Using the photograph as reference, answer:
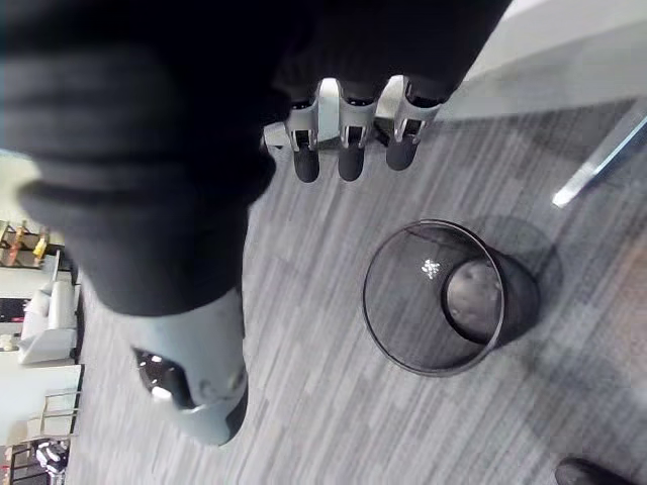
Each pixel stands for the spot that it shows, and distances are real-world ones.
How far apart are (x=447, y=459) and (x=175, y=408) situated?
0.729 meters

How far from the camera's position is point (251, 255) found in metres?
1.331

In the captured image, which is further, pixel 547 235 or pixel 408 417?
pixel 408 417

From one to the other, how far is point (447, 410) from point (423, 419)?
63 millimetres

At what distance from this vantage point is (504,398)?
55.1cm

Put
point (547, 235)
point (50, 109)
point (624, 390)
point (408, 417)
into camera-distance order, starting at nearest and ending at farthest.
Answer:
point (50, 109) < point (624, 390) < point (547, 235) < point (408, 417)

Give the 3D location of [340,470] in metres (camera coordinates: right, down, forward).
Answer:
(0.069, 0.574, 0.805)

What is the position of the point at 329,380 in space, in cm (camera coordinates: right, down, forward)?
(4.3, 36.6, 87.9)

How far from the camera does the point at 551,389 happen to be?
50.2 cm

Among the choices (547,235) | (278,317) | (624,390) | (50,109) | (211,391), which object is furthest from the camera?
(278,317)

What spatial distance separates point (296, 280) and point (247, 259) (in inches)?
14.97

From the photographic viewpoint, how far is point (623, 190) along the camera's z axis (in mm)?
468

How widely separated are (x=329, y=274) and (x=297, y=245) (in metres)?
0.202

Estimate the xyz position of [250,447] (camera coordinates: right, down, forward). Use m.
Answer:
(-0.235, 0.714, 1.123)

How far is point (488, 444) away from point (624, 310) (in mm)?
321

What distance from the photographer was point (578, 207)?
20.10 inches

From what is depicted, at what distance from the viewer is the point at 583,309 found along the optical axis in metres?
0.486

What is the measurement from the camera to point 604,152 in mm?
472

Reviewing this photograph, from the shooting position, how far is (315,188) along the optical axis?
1.054 metres

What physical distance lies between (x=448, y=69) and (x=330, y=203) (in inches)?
36.03

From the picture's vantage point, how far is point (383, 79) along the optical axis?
0.075m

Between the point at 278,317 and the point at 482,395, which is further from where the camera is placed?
the point at 278,317

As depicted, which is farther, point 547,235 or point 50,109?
point 547,235
